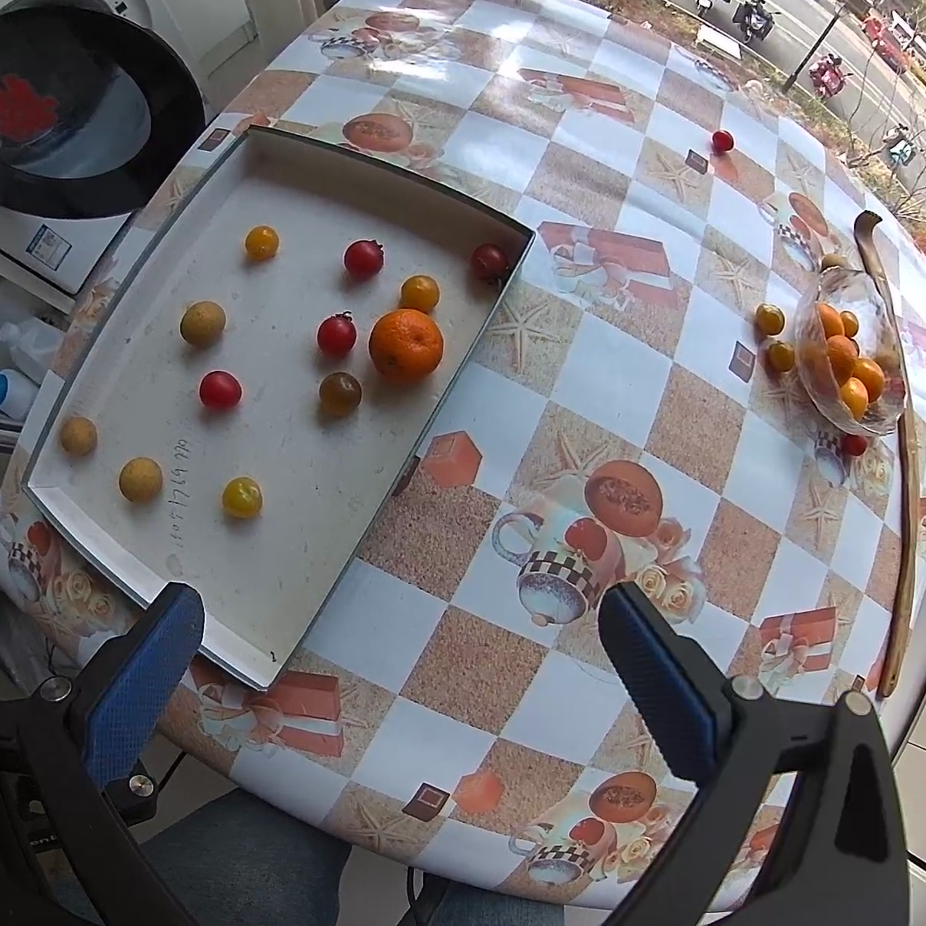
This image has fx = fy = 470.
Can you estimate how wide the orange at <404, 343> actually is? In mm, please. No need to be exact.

~39 millimetres

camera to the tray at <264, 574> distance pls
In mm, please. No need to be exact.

~255 millimetres

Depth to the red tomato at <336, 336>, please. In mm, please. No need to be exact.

~250 millimetres

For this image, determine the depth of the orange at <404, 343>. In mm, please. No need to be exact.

~236 millimetres

